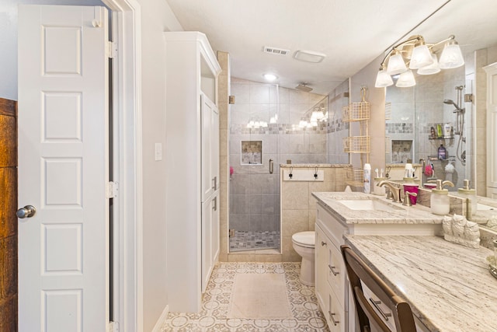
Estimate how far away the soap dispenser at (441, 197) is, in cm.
141.4
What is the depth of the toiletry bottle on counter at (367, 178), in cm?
230.7
